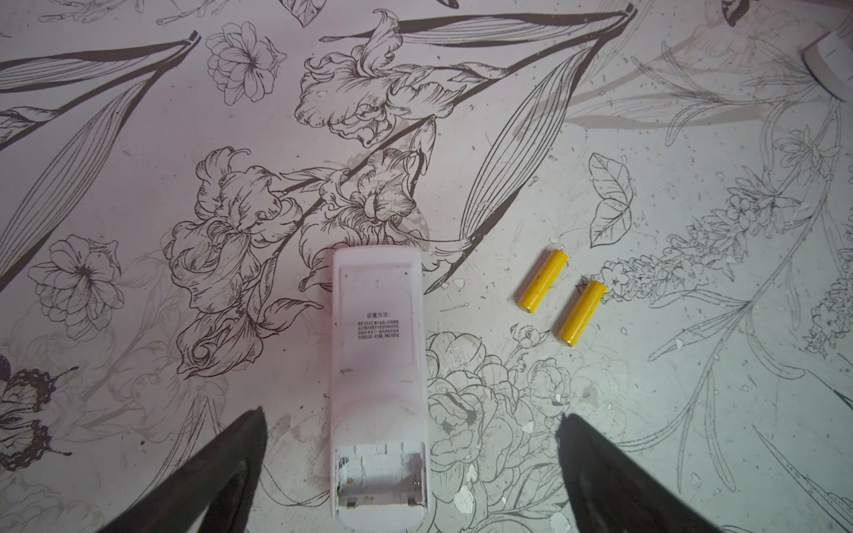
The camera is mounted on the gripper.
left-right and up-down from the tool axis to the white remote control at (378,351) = left 1.7 centimeters / down 3.6 centimeters
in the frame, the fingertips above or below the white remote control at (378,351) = below
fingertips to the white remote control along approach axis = 7.4 centimeters
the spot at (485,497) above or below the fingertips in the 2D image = below
